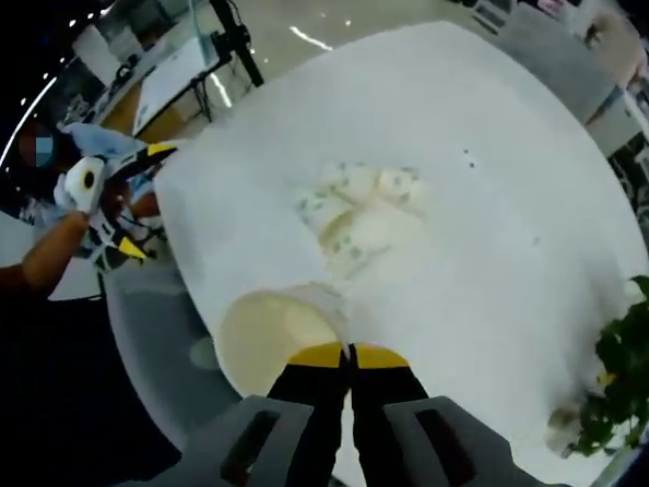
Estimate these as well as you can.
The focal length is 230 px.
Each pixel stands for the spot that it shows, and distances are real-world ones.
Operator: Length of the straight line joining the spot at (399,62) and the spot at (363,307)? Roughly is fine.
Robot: Straight line: 60 centimetres.
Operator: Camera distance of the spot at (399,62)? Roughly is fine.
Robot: Estimated at 45 centimetres.
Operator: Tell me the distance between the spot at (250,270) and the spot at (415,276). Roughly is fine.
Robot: roughly 28 centimetres
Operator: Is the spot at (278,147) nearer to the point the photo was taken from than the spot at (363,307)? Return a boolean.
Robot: false
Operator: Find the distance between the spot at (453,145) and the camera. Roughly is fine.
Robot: 38 centimetres from the camera.
